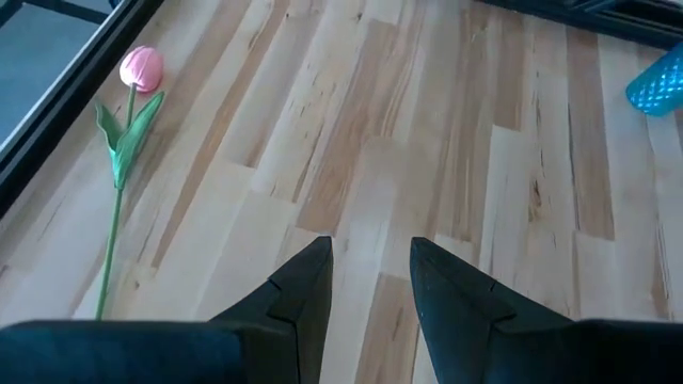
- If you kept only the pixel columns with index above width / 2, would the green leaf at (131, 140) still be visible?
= no
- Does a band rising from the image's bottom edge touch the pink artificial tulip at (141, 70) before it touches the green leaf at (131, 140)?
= no
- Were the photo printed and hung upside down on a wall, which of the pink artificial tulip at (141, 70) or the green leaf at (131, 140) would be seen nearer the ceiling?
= the green leaf
